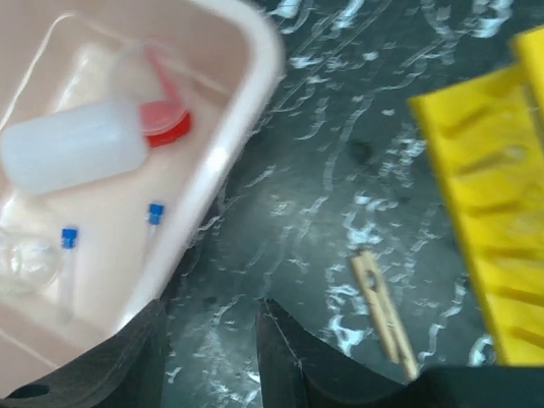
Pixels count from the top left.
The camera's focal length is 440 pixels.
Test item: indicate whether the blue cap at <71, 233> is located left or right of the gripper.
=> left
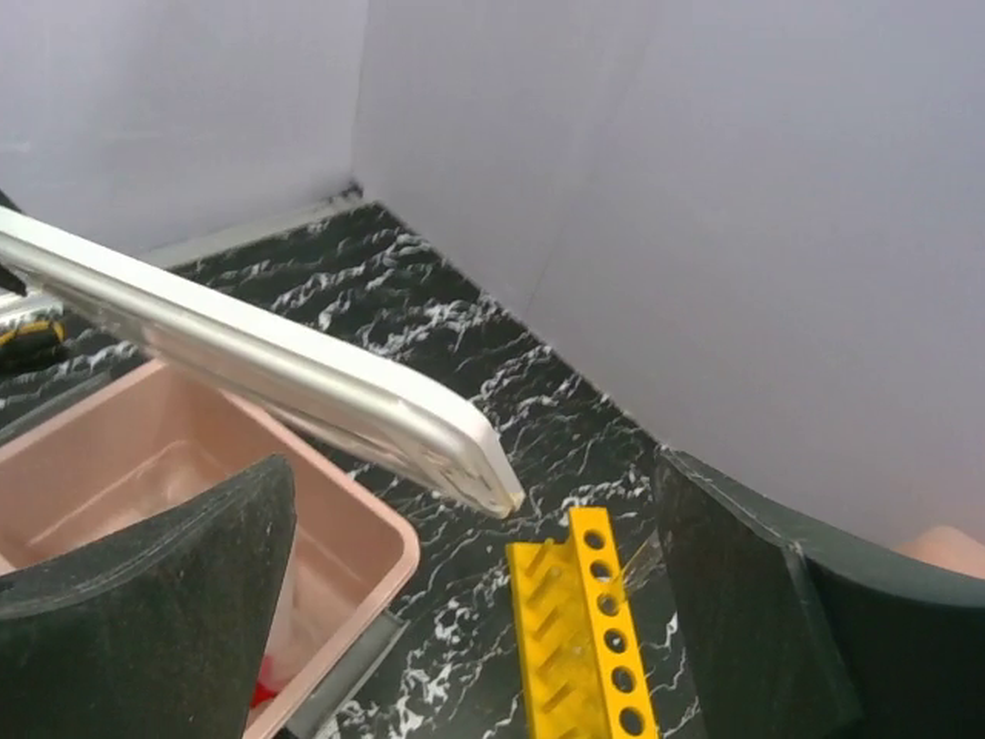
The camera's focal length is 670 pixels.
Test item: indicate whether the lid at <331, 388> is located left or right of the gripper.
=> left
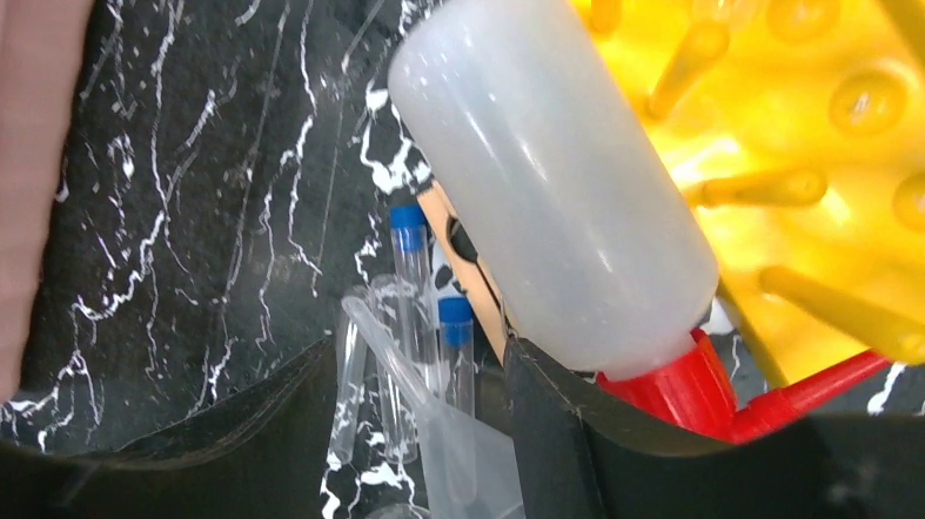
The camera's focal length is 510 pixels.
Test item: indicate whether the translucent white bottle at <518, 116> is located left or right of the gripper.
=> right
